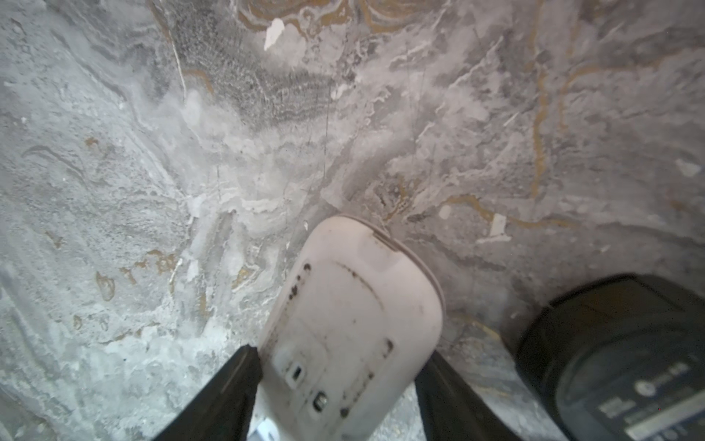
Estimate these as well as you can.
[request] Which of the surface at (398, 113) and the black mouse near (625, 363) is at the greater distance from the camera?
[reply] surface at (398, 113)
[request] Between the surface at (99, 249) and the surface at (296, 153), which is nearer the lens?
[reply] surface at (296, 153)
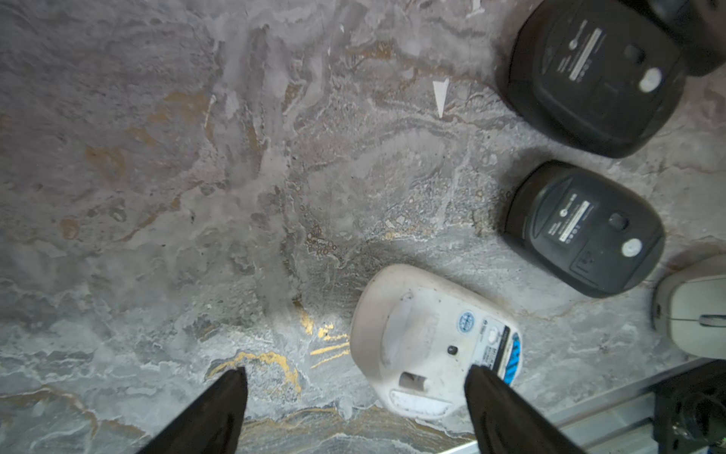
[request] Which of the white mouse near (424, 342) and the surface at (576, 349) is at the greater distance from the camera?
[reply] surface at (576, 349)
[request] Between the surface at (592, 358) and the surface at (112, 281), which is nearer the lens?
[reply] surface at (112, 281)
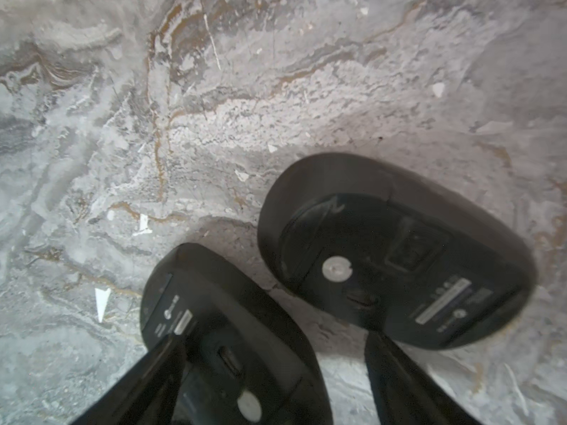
[request] Which of the surface at (473, 290) and the marble table near (97, 147) is at the greater distance from the camera?
[reply] marble table near (97, 147)
[request] Between the surface at (385, 205) and the surface at (551, 311), which is nearer the lens?
[reply] surface at (385, 205)
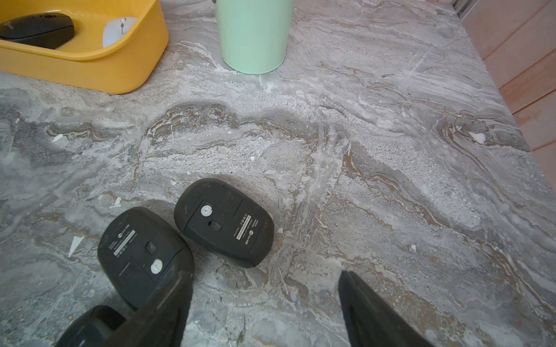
[request] Which of the surface at (237, 167) and the black mouse near (141, 249) is at the greater distance from the camera?
[reply] surface at (237, 167)
[request] Between the surface at (264, 77) and the surface at (462, 300), which is nearer the lens?
[reply] surface at (462, 300)
